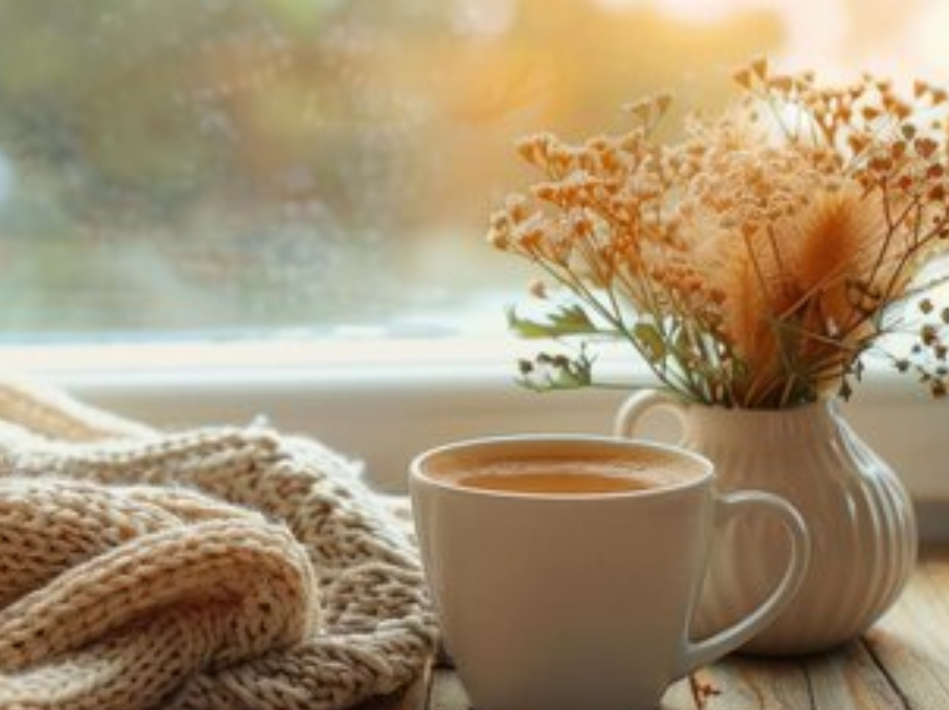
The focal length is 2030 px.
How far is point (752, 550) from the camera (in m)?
0.879
